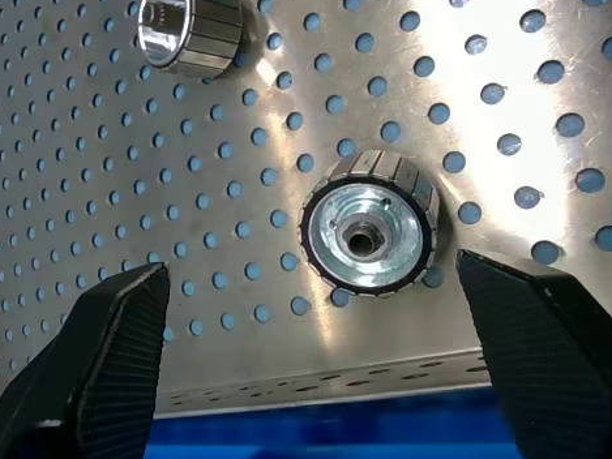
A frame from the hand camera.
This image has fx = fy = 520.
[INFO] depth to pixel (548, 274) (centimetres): 8.6
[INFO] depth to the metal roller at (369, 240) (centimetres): 14.1
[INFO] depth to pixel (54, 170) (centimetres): 24.6
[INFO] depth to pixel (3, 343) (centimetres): 26.6
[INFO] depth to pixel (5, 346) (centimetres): 26.5
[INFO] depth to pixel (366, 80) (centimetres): 16.6
